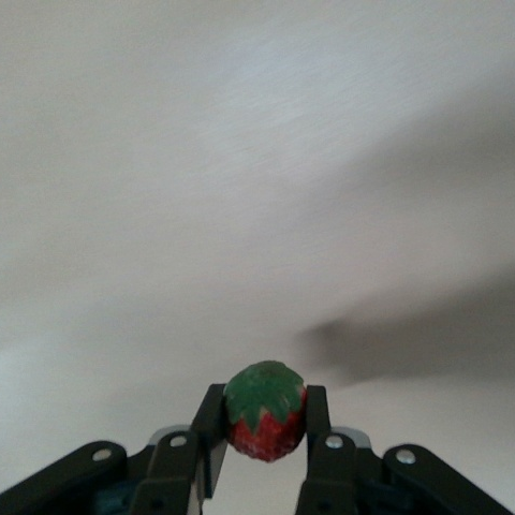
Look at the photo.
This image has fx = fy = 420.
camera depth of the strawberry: 13.7 cm
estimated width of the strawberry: 2.5 cm
